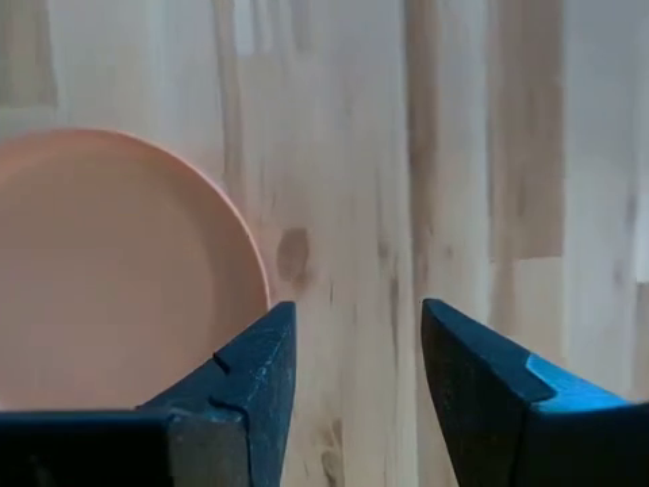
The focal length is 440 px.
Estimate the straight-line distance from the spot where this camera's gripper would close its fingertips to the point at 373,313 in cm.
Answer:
14.2

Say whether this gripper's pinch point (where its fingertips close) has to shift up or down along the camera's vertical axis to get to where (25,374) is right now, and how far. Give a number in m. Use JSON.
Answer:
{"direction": "down", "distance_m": 0.054}

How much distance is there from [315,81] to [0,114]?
0.544 feet

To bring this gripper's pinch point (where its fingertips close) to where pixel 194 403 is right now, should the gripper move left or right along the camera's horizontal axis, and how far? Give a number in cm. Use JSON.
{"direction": "left", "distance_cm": 2.7}

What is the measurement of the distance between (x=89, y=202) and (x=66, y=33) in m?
0.087

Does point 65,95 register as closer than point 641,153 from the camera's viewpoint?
Yes

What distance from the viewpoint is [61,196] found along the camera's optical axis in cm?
22.9

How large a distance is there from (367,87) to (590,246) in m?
0.157

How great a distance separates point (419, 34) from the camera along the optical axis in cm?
23.2

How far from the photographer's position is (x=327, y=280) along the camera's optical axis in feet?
0.804

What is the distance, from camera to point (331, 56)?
0.231 m

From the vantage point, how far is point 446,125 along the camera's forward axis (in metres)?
0.239

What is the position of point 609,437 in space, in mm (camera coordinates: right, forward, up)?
(31, 47, -21)

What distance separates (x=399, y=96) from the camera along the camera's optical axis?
236mm

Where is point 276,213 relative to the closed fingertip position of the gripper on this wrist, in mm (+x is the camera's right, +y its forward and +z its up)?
(-36, 130, 35)

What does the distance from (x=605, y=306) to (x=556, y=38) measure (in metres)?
0.154

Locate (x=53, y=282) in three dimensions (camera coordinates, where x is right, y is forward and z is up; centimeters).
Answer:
(-14.7, 23.4, -2.1)

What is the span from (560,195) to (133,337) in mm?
252

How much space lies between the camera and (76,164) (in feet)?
0.739

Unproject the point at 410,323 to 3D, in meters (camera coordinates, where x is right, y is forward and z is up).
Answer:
(0.049, 0.251, -0.046)

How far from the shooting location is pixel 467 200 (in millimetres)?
244

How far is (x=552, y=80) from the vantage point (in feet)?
0.785

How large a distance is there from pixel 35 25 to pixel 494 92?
0.243 meters
